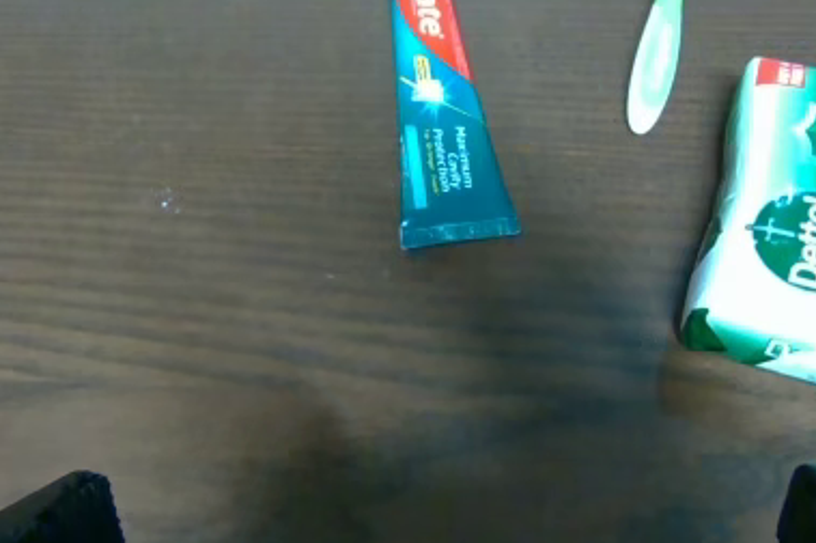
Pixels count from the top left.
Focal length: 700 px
Question: Is the toothbrush at column 657, row 50 positioned to the left or right of the gripper in this frame?
Answer: right

Question: Before grasping, in my camera's picture, do I need to go up or down to point straight at the toothbrush at column 657, row 50?
Answer: up

Question: distance left right from fingers to the toothpaste tube at column 457, row 205?
Answer: right by 0.8 centimetres

Question: How deep is the toothpaste tube at column 457, row 205 relative to the fingertips, in the gripper's pointing direction?
Answer: 11.8 centimetres

Question: How far ahead of your fingertips is the toothbrush at column 657, row 50, counting only the way the gripper faces?
Answer: 16.4 centimetres

